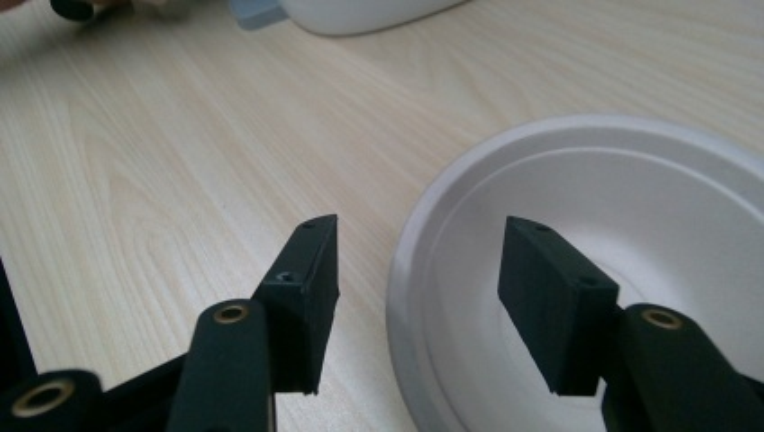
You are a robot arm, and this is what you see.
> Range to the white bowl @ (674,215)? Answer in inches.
5.5
